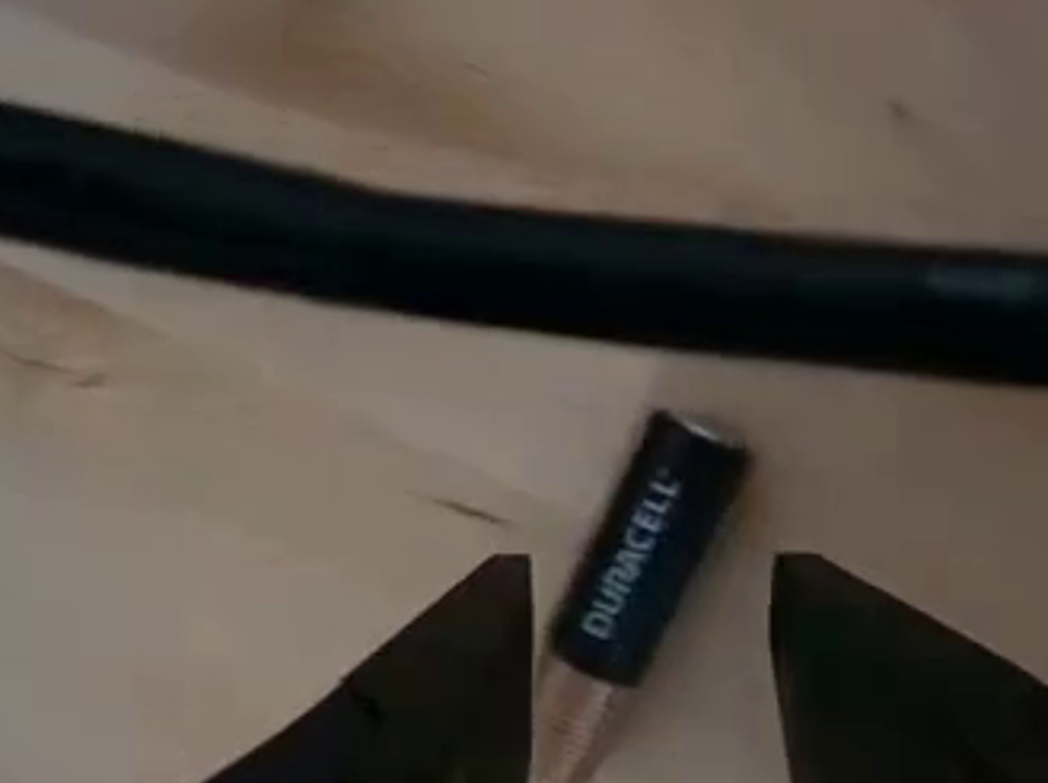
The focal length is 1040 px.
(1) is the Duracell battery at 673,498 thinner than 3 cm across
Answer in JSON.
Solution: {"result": true}
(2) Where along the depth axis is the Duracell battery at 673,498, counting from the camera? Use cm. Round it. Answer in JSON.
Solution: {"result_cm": 12}
